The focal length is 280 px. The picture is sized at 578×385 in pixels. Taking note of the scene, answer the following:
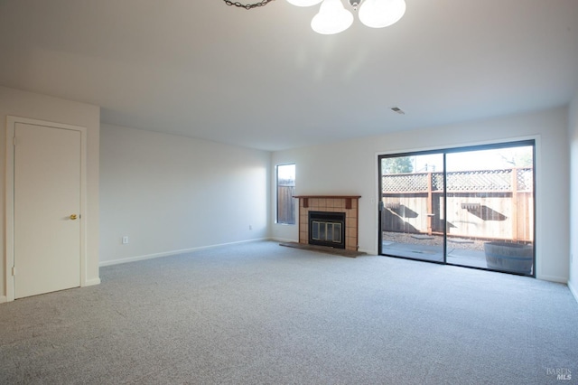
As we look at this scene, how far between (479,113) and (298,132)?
9.42 ft

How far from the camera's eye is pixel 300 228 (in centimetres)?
677

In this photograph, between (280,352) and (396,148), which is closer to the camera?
(280,352)

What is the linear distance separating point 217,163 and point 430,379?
5458 mm

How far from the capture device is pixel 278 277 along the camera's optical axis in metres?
3.92

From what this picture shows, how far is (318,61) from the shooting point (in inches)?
99.9

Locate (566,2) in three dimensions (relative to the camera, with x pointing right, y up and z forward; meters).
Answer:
(1.74, 1.19, 1.74)

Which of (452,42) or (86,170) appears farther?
(86,170)

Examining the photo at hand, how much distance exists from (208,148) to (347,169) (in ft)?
10.1

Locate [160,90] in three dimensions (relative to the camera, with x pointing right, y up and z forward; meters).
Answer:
(-1.50, 1.19, 3.23)

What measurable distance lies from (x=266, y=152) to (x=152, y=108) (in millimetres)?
3751

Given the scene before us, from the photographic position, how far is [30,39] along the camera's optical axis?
218 cm

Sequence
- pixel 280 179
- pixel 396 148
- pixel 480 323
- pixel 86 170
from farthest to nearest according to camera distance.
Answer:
pixel 280 179 → pixel 396 148 → pixel 86 170 → pixel 480 323

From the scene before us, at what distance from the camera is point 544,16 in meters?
1.89

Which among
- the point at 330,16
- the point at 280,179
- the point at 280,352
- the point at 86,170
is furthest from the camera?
the point at 280,179

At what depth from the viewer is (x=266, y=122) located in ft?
15.0

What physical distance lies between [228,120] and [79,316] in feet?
10.3

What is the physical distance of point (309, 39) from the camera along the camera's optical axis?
7.14 feet

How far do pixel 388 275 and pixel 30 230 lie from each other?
15.2 feet

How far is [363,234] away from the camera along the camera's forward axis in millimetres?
5746

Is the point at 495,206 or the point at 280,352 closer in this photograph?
the point at 280,352

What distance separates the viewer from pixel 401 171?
5.34 meters

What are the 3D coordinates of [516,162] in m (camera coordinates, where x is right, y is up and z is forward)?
(3.45, 0.46, 4.21)
